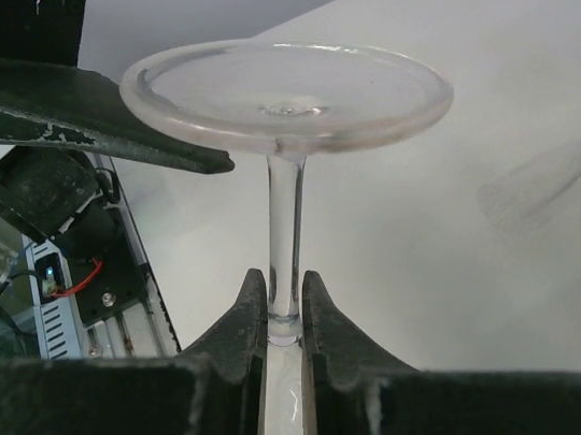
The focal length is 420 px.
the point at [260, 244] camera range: 45cm
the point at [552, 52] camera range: 54cm
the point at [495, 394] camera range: 3cm
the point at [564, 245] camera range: 40cm
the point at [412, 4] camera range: 64cm
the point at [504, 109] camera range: 50cm
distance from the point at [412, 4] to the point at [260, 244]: 46cm
